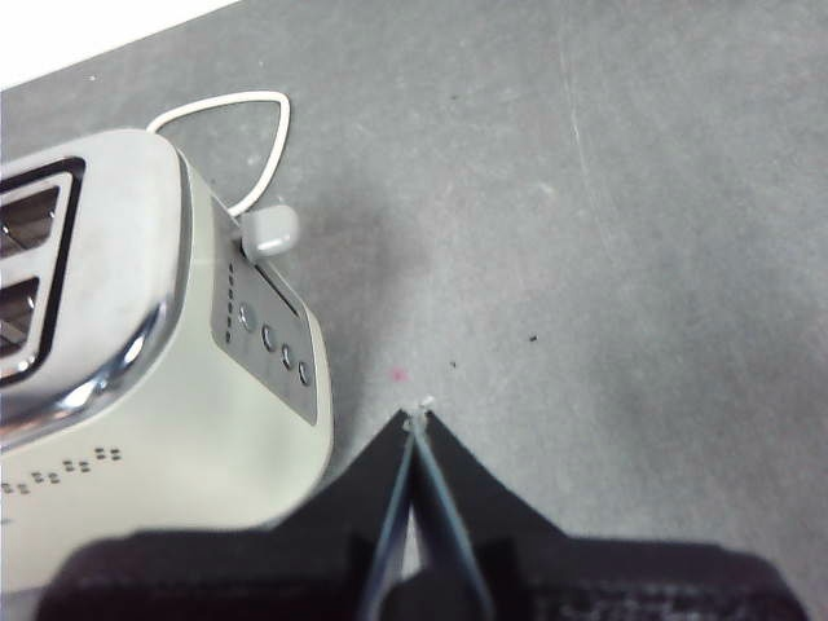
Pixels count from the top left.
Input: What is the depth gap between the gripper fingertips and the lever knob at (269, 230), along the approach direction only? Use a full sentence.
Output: The along-axis distance from the fingertips to the lever knob at (269, 230) works out to 158 mm.
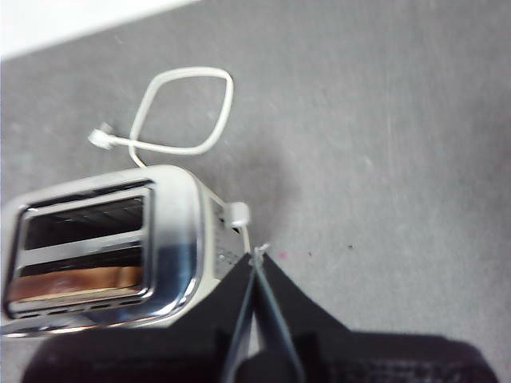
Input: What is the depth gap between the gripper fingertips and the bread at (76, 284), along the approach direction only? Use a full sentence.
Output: The along-axis distance from the fingertips to the bread at (76, 284) works out to 173 mm.
